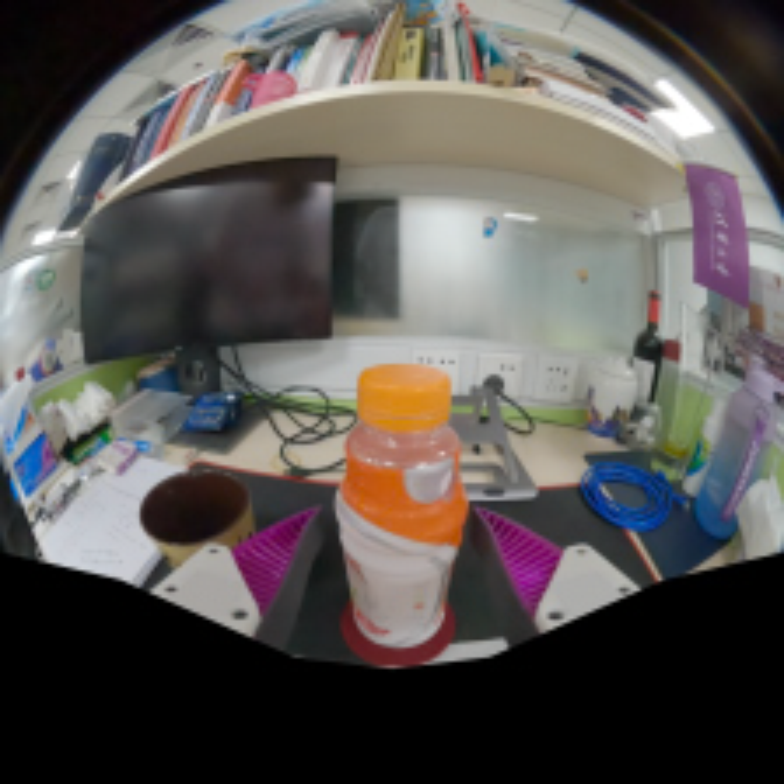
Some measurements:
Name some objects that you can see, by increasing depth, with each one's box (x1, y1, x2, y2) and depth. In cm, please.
1. brown cup: [140, 472, 256, 567]; 18.5 cm
2. clear plastic box: [112, 388, 189, 452]; 38.7 cm
3. black computer monitor: [80, 158, 336, 364]; 41.4 cm

